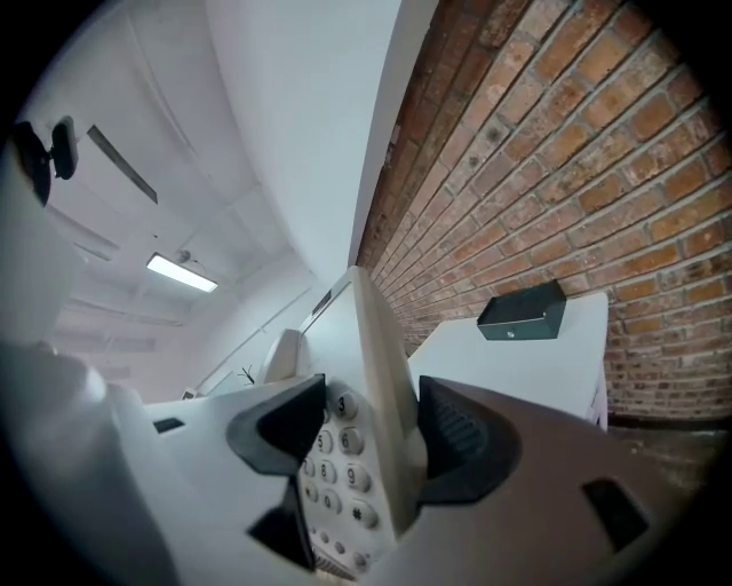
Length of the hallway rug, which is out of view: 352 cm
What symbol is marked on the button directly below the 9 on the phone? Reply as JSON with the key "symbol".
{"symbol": "#"}
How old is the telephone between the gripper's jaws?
I can't tell the telephone's age from this photo.
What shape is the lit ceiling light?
The lit ceiling light is a long, narrow rectangle.
What's the camera's distance to point column 228, row 345 in meters? Digits only.
2.71
I want to know how far the box located at column 524, row 313 is from the camera. I need it in meters. Digits only.
0.36
Looking at this photo, what's the depth of point column 236, row 311 in meters? Digits only.
2.87
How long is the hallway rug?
The hallway rug is 352 cm long.
Point column 235, row 315 vs point column 262, row 224: how much deeper into the scene is the first in meters? Digits only.
0.49
